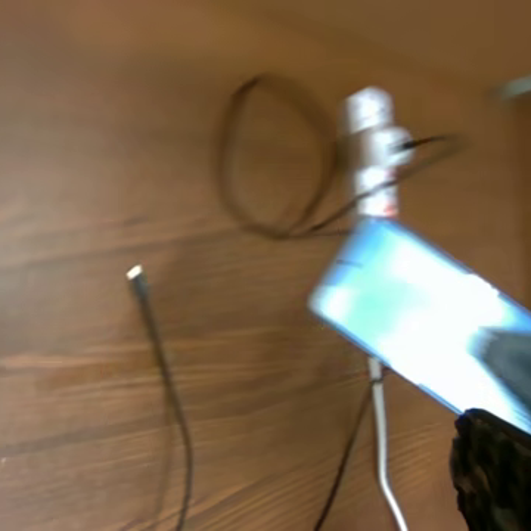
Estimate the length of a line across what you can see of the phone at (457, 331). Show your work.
Physical size ≈ 7.6 cm
Edges: (420, 388), (489, 285)
Size in the image = √((489 − 420)² + (388 − 285)²) = 124 px
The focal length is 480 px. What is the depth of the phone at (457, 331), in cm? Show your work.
Depth = focal length × physical size ÷ size in the image = 480 × 7.6 ÷ 124 = 29.4 cm
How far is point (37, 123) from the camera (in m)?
0.41
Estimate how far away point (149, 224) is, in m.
0.47
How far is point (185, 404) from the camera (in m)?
0.48
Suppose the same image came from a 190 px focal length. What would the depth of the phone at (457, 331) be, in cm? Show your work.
Depth = focal length × physical size ÷ size in the image = 190 × 7.6 ÷ 124 = 11.6 cm
